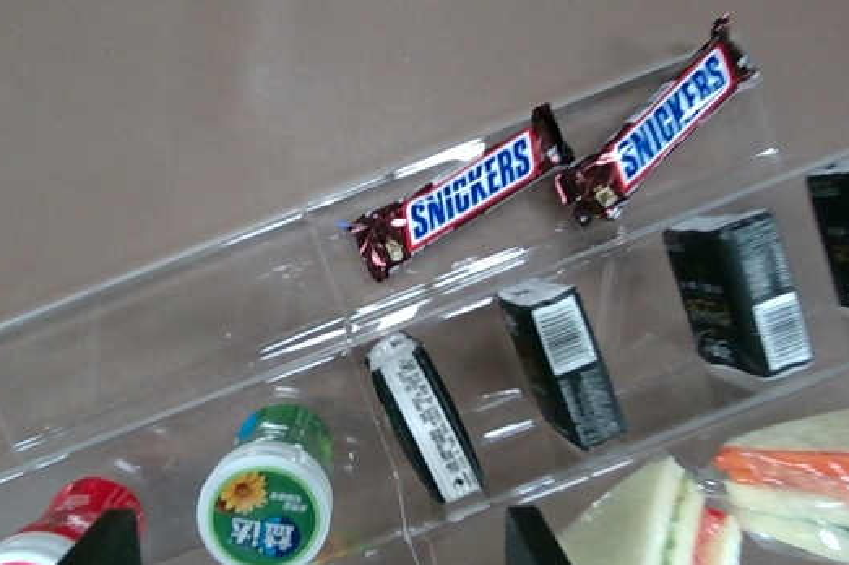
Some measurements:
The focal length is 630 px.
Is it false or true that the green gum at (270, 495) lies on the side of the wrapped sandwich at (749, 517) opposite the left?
false
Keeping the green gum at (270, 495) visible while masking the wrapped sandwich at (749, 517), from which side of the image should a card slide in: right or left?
right
